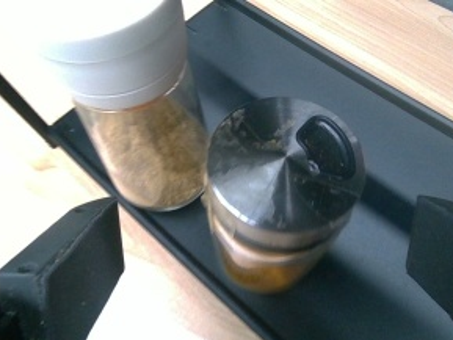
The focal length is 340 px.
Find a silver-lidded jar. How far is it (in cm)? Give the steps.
Pixel: (286, 173)
Endpoints: (207, 195), (359, 195)
Apparent size = 359 - 207 = 152 px
Real size: about 5.1 cm
Distance from the camera = focal length * real size / apparent size = 340 * 5.1 / 152 = 11.4 cm
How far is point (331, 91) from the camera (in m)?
0.274
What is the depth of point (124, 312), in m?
0.218
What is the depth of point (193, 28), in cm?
31.1
